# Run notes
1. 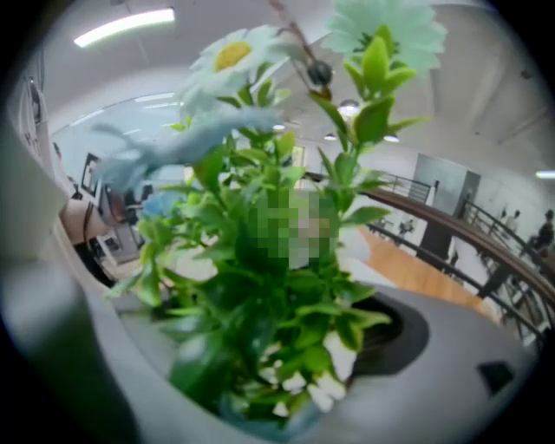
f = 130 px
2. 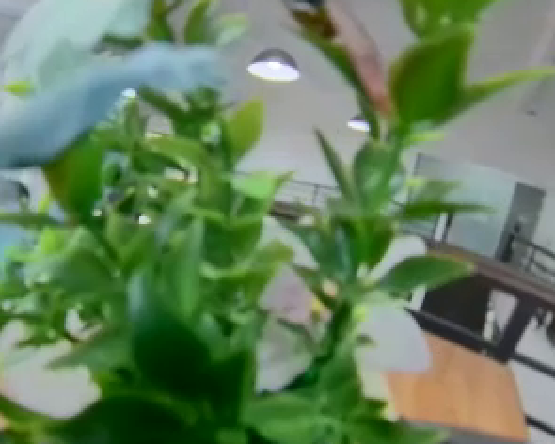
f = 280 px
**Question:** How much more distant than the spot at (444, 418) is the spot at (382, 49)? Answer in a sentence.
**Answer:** The camera's distance to the spot at (382, 49) is greater than its distance to the spot at (444, 418) by 4.34 metres.

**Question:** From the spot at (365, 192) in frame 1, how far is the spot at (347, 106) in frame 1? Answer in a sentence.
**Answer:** The real-world distance between the spot at (365, 192) in frame 1 and the spot at (347, 106) in frame 1 is approximately 2.39 metres.

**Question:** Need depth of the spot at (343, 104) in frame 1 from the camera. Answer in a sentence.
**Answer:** The camera sees the spot at (343, 104) in frame 1 at a depth of 1.87 metres.

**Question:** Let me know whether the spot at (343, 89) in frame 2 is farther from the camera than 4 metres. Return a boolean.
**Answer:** True

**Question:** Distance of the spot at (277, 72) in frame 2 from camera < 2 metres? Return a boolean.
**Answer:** False

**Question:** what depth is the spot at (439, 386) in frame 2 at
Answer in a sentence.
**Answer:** In camera coordinates, the spot at (439, 386) in frame 2 has a depth of 0.48 metres.

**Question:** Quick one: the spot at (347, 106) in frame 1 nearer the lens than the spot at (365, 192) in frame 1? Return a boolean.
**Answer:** False

